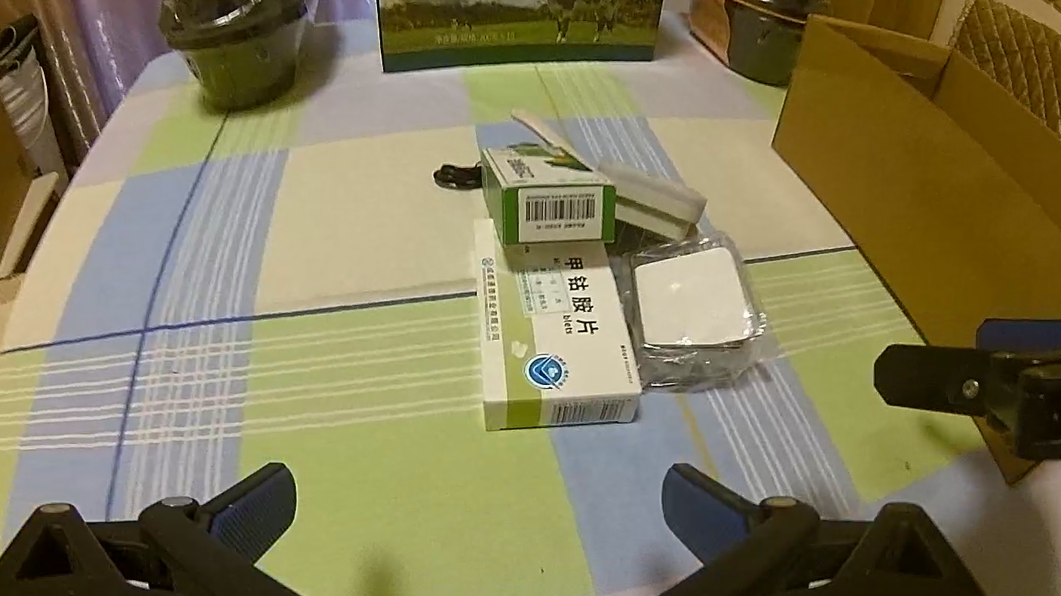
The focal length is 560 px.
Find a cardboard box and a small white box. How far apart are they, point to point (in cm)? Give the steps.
Cardboard box: pixel (958, 194), depth ≈ 23.8 cm
Small white box: pixel (556, 337), depth ≈ 26.1 cm
Difference across the image ≈ 26.3 cm
Depth difference = 26.1 - 23.8 = 2.3 cm
Total distance = √(difference across the image² + depth difference²) = √(26.3² + 2.3²) = 26.4 cm
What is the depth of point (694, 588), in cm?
6.8
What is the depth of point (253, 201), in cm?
36.1
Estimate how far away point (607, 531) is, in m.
0.226
